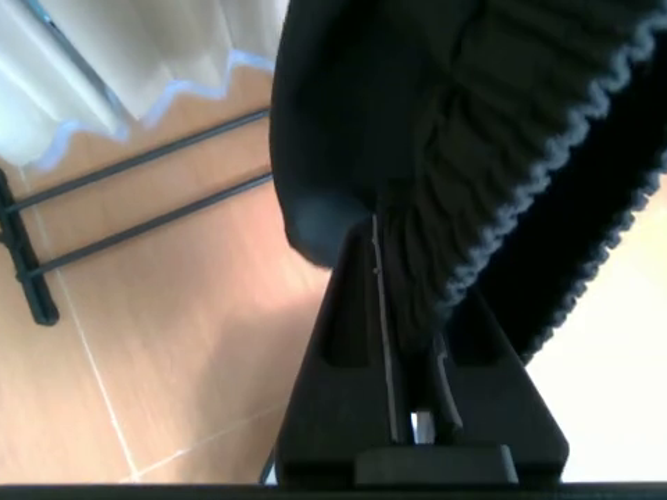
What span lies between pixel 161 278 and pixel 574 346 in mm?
1025

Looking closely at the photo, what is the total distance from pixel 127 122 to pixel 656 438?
1.525m

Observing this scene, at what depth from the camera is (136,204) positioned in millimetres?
1121

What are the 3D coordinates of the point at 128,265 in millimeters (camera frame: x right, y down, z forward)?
(-478, 37, 1093)

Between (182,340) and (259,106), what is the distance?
61.3cm

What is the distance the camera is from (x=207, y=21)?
970mm

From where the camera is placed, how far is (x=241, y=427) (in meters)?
1.038

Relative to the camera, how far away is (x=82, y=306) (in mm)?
1071

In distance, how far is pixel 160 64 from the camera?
1059 millimetres

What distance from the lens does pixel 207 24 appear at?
3.192 feet

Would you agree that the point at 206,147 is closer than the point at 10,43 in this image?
No

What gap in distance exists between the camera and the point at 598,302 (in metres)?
1.140

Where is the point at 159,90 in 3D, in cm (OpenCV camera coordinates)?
(-42.0, -38.6, 112.4)

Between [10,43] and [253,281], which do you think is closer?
[10,43]

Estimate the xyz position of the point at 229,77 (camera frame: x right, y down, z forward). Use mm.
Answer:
(-267, -450, 1198)

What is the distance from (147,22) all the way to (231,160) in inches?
13.56

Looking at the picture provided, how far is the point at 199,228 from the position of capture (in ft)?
3.667

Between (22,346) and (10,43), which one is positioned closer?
(10,43)

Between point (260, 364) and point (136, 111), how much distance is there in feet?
2.162

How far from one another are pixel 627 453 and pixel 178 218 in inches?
48.65

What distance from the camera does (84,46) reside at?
840 millimetres
